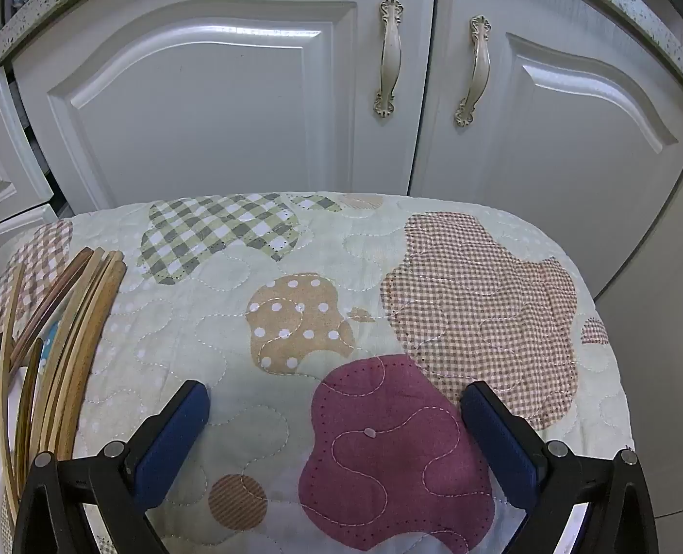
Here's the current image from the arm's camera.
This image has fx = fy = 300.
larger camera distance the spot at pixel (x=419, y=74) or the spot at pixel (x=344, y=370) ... the spot at pixel (x=419, y=74)
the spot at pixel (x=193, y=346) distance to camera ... 5 inches
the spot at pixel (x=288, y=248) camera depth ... 6 inches
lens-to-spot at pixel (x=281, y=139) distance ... 10 inches
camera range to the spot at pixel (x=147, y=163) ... 10 inches
